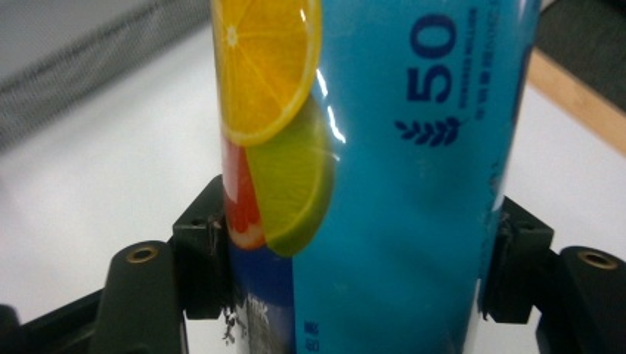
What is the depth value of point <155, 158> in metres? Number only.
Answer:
0.264
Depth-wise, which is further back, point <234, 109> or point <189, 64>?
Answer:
point <189, 64>
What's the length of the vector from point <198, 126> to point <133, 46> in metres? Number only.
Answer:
0.087
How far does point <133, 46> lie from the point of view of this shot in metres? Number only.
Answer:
0.273
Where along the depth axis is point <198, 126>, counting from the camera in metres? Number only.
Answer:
0.278
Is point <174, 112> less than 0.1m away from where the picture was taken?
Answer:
Nope
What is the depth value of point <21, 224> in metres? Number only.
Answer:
0.237
